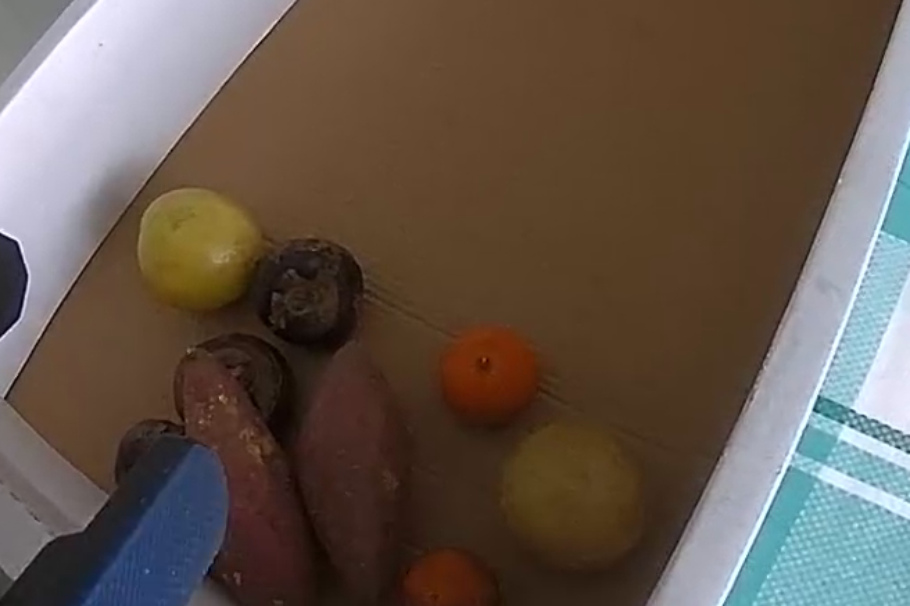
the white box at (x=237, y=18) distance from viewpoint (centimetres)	38
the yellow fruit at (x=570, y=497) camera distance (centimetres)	25
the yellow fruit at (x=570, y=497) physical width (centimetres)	5
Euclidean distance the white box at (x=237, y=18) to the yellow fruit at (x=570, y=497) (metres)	0.28
